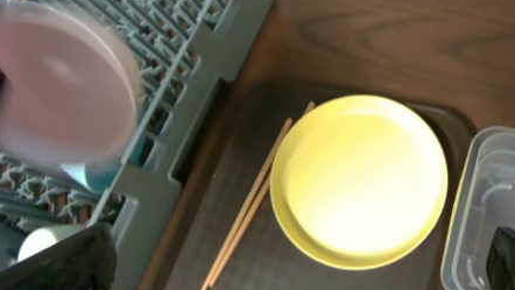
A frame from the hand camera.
The breadth of the plate near column 360, row 164 is about 7 inches.
The camera's distance to the plate near column 360, row 164 comes out to 16 inches.
